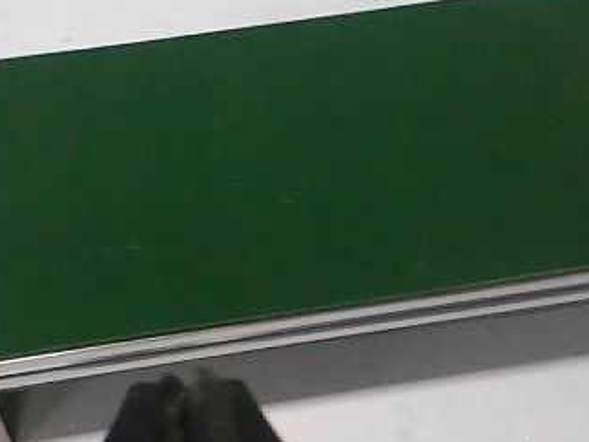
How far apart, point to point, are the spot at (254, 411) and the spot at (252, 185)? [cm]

24.9 centimetres

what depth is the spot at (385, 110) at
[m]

0.379 metres

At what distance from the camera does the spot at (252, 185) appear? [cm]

35.1 centimetres

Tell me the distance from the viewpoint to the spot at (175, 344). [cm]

31.1 centimetres

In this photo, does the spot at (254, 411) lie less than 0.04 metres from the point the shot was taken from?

no

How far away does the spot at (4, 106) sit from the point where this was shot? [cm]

36.7 centimetres

